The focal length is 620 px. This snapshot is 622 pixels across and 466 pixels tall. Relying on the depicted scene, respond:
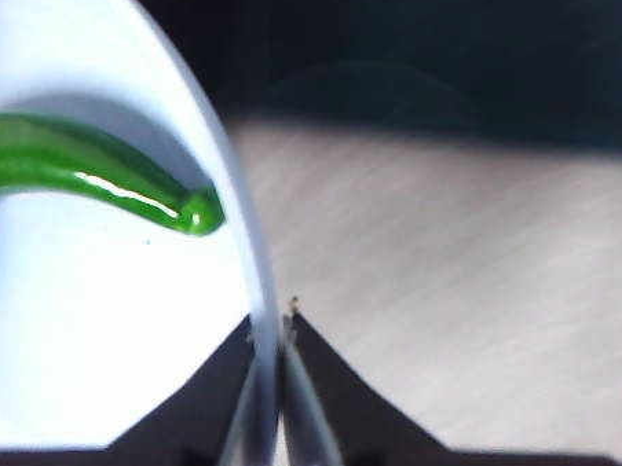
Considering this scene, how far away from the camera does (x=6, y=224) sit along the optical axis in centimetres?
17.6

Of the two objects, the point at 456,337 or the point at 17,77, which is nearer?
the point at 17,77

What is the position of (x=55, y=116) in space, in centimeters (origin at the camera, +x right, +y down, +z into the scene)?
(-5.8, -2.7, 13.8)

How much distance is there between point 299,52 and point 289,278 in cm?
9.3

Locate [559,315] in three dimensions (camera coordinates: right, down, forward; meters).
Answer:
(0.084, 0.028, 0.217)

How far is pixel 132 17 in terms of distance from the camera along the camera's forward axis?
0.110 m

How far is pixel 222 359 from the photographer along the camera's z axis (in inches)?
4.19

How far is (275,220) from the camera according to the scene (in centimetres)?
26.1

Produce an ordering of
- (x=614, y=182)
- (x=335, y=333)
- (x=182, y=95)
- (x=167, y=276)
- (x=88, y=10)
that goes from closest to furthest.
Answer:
(x=182, y=95), (x=88, y=10), (x=167, y=276), (x=614, y=182), (x=335, y=333)

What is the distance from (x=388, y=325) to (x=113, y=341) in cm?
11.4

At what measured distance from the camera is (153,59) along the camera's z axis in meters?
0.110

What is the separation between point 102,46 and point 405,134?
0.420ft

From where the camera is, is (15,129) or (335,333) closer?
(15,129)

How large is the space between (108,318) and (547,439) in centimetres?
15.5

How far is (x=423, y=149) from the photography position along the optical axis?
231 mm

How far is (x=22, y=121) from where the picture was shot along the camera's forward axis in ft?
0.441

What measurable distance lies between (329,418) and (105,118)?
93 millimetres

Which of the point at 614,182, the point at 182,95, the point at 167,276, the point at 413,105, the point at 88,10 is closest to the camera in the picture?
the point at 182,95

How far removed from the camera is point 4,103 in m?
0.156

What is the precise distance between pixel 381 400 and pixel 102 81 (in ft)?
0.311

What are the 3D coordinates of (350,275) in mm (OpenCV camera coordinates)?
(16, 17, 249)

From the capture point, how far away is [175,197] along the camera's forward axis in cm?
12.9
